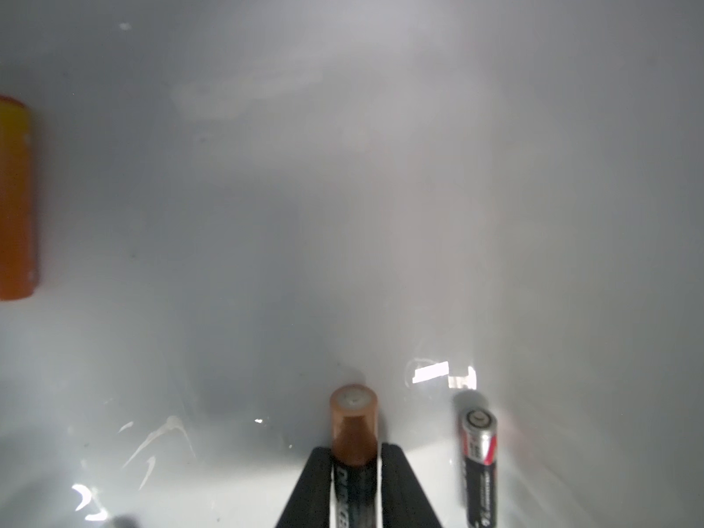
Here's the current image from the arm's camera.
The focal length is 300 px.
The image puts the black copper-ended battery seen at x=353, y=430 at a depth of 7.9cm.
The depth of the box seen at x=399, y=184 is 7.8cm.
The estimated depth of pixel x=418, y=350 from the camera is 8.7cm.
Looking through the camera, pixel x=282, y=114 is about 7.3cm away.
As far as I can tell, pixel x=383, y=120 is 7.4cm from the camera.
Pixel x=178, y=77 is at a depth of 7.0cm.
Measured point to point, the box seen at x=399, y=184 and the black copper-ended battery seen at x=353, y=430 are 6.3cm apart.
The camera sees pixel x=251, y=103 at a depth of 7.2cm.
